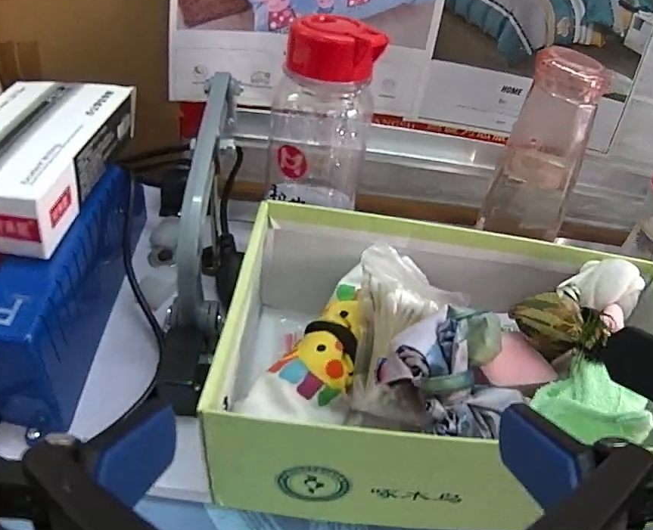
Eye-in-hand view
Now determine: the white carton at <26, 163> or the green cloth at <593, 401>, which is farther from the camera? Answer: The white carton.
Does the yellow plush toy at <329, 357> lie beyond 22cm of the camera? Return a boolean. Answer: True
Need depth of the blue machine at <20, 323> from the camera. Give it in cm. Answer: 25.1cm.
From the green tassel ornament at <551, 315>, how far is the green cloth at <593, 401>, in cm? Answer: 7.4cm.
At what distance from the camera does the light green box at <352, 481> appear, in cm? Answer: 24.7cm.
